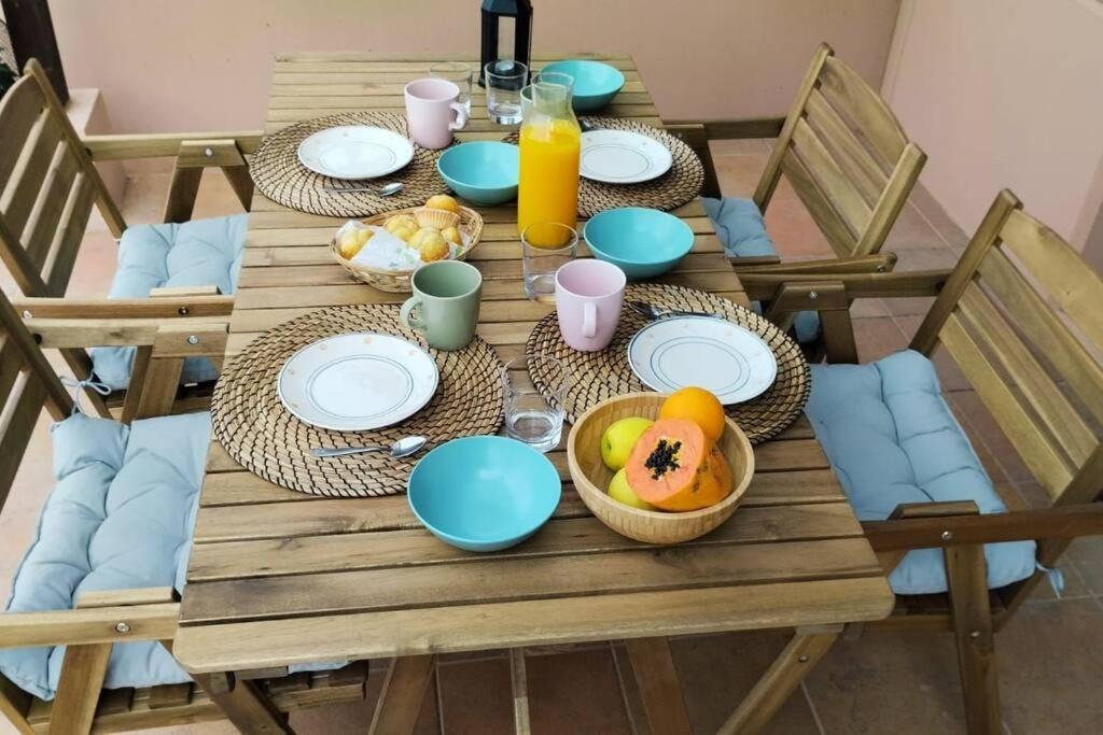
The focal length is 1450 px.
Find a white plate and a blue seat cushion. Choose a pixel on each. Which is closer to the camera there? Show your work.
White plate: pixel (358, 381), depth ≈ 182.2 cm
Blue seat cushion: pixel (905, 458), depth ≈ 218.0 cm
Compare the depths: 182.2 < 218.0
Closer to the camera: white plate
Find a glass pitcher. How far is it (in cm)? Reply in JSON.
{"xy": [548, 153], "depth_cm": 199.6}
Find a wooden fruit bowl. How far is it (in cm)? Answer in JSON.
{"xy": [636, 517], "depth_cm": 159.6}
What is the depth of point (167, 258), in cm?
253.3
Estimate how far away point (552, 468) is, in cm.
168.0
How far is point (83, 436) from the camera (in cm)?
210.0
